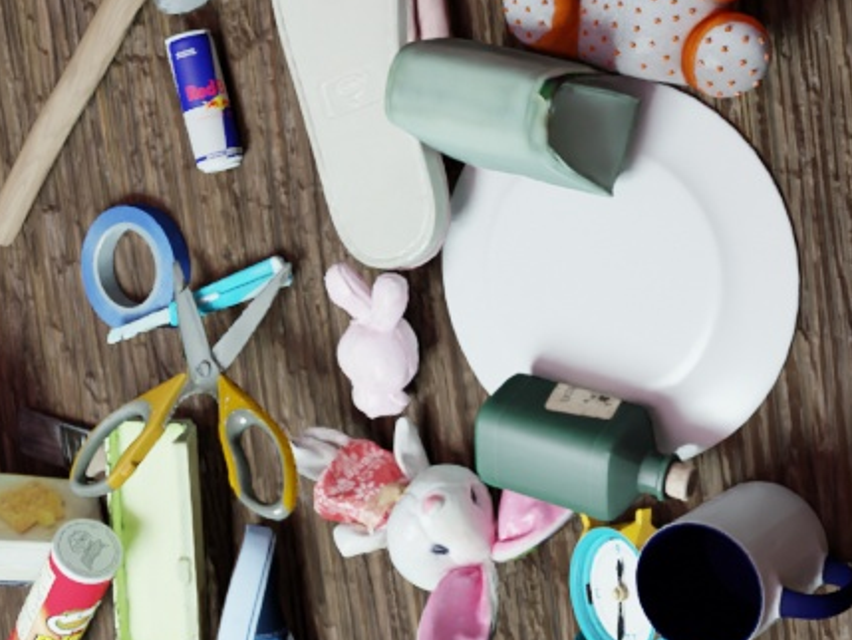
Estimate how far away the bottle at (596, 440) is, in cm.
109.9
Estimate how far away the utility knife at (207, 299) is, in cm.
128.8
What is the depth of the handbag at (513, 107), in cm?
106.5
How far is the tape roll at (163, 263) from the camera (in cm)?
133.0
